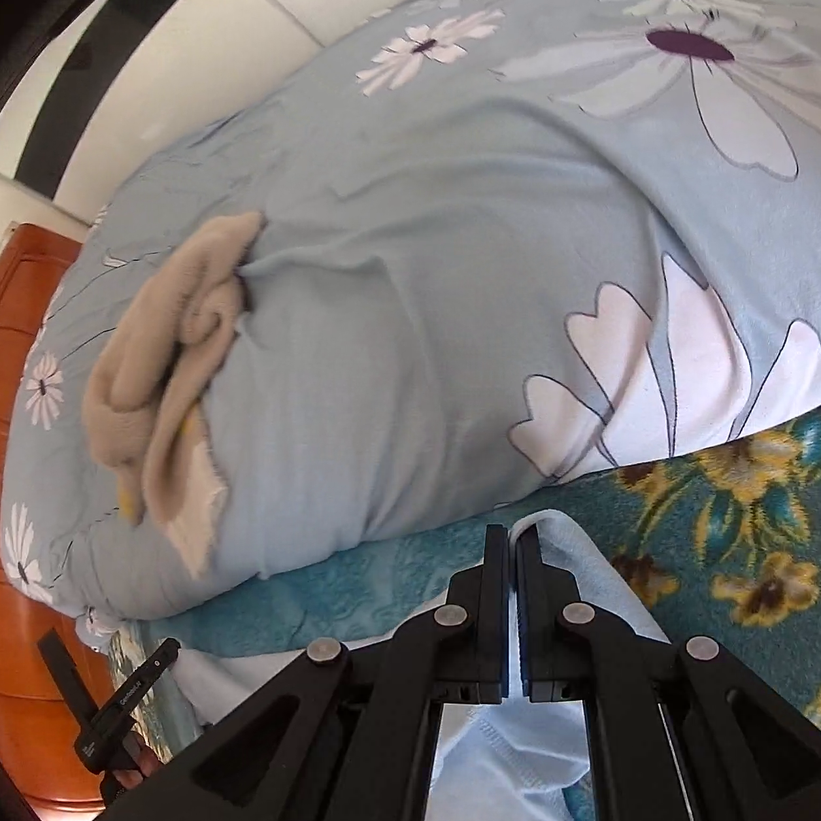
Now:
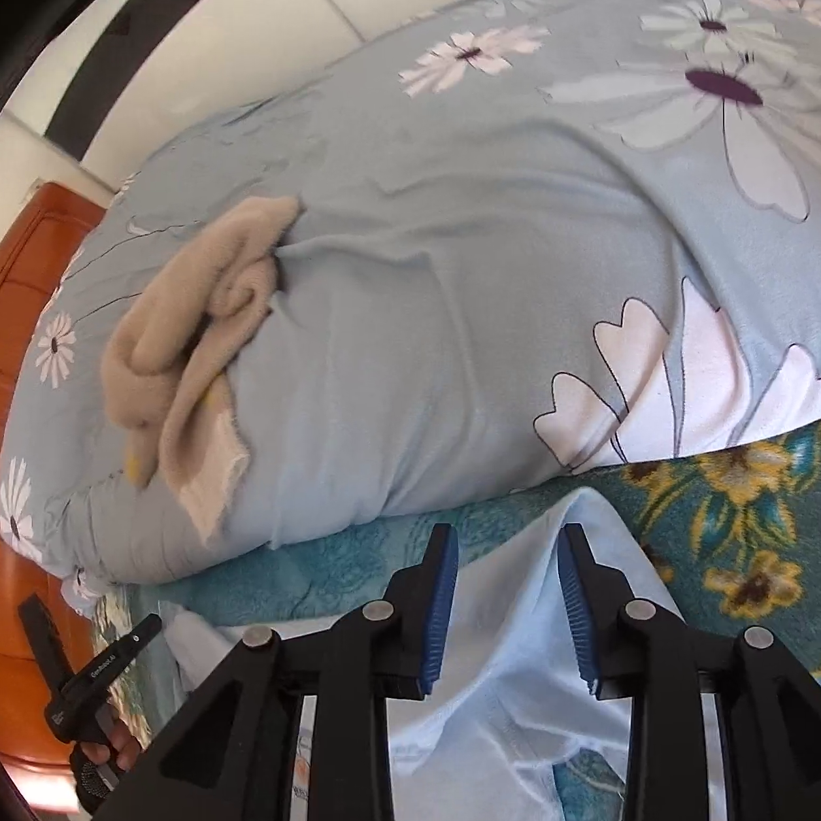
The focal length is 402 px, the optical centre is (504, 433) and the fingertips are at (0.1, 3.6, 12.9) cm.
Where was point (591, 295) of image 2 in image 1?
[561, 284]
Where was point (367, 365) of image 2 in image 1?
[330, 384]
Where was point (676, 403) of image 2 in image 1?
[667, 397]
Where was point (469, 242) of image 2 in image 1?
[424, 240]
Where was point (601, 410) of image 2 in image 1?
[582, 412]
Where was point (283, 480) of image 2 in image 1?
[261, 510]
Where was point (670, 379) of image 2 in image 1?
[657, 371]
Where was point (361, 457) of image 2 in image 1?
[334, 481]
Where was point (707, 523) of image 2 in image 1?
[712, 527]
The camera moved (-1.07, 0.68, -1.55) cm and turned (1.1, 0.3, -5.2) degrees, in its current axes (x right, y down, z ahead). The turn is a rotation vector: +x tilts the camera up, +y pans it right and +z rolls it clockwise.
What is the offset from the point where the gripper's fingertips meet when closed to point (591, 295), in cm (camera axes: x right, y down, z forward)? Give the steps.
Same point in image 1: (561, 284)
Lens distortion: too large to triangulate
Depth ≈ 14.5 cm
Right of the camera ≈ 3.3 cm
Down from the camera ≈ -5.3 cm
From the fingertips = (right, down, depth) - fingertips = (3.3, -5.3, 14.5) - (0.1, 3.6, 12.9) = (3.2, -8.9, 1.6) cm
Between the fingers? no
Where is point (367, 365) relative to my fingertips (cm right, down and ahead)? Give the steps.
Same point in image 1: (330, 384)
Lens distortion: too large to triangulate
Depth ≈ 17.8 cm
Right of the camera ≈ -6.4 cm
Down from the camera ≈ -3.2 cm
From the fingertips = (right, down, depth) - fingertips = (-6.4, -3.2, 17.8) - (0.1, 3.6, 12.9) = (-6.5, -6.8, 4.9) cm
Between the fingers? no
